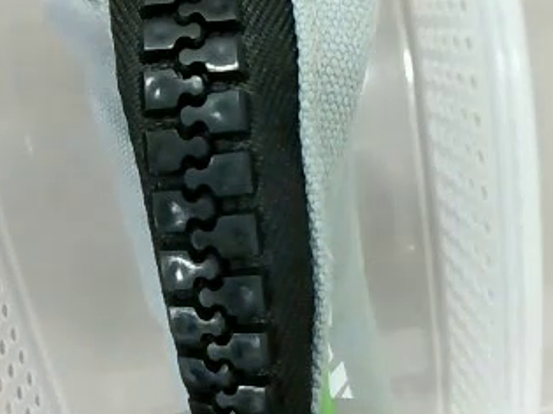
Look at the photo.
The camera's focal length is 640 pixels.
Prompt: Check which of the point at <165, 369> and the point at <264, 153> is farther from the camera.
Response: the point at <165, 369>

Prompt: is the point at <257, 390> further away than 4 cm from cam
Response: yes

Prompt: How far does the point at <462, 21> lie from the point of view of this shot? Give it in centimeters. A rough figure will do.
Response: about 18 cm

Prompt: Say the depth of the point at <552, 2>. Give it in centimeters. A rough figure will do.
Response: about 23 cm

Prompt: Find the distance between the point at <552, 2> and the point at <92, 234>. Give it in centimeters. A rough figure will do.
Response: about 21 cm

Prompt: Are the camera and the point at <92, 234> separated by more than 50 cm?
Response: no

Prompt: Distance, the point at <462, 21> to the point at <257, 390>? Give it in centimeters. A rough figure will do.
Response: about 14 cm

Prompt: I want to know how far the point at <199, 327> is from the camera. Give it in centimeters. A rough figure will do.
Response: about 8 cm

